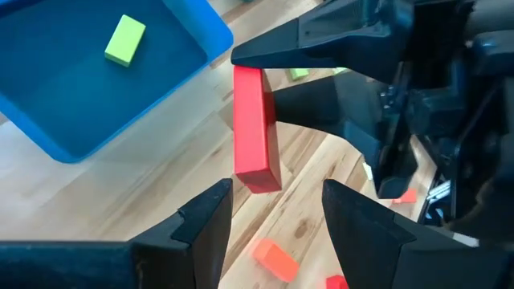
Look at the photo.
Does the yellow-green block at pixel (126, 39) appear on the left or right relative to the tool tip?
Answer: Left
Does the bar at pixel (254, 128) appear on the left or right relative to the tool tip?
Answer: Left
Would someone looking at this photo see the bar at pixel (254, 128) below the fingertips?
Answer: No
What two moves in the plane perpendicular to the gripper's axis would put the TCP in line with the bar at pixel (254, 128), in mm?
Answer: 12 mm left / 23 mm up
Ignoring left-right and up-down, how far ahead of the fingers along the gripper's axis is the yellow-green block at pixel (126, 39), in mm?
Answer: 258 mm
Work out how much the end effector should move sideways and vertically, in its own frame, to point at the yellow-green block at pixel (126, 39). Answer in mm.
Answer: 179 mm left / 72 mm up
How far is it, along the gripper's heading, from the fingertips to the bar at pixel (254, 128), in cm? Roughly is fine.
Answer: 2 cm
